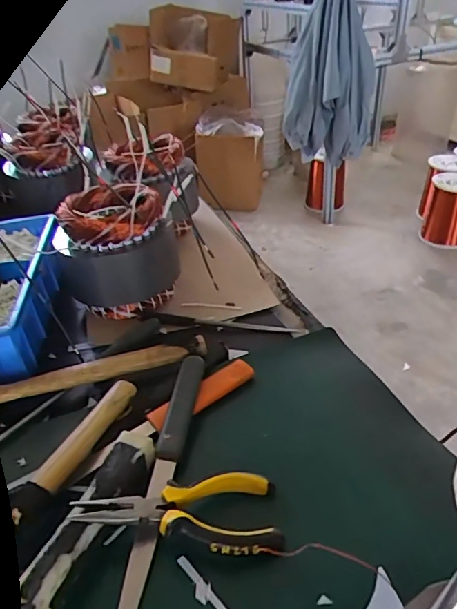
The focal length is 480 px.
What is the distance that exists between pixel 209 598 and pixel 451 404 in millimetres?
1435

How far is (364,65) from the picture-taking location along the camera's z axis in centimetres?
241.4

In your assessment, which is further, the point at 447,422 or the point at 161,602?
the point at 447,422

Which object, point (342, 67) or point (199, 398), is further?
point (342, 67)

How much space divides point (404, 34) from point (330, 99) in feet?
1.893

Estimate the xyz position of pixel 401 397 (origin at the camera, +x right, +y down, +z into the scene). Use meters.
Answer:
(0.559, 0.300, 1.555)

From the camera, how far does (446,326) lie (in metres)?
1.823

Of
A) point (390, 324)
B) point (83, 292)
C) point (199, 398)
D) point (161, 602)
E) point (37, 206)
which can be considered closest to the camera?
point (161, 602)

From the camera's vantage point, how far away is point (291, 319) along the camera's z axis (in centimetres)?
60.8

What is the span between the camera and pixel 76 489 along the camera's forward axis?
16.34 inches

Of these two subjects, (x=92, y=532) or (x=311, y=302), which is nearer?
(x=92, y=532)

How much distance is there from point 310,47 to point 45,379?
2230 millimetres

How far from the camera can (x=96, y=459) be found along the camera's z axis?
432 mm

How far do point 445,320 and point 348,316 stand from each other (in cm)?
36.2

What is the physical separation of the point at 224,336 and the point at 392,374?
1.218 meters

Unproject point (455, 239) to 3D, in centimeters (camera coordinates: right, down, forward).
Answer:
(116.5, -33.5, 247.2)

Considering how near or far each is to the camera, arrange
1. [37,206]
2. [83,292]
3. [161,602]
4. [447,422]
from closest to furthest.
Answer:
[161,602]
[83,292]
[37,206]
[447,422]

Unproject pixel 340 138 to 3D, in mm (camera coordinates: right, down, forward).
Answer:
(559, -827, 2395)

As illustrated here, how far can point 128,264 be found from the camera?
1.889ft

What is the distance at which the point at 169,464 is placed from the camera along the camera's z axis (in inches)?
16.36

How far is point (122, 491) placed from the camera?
0.386 meters

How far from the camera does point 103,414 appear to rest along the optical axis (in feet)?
1.492

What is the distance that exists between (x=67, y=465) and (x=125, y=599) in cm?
12.8
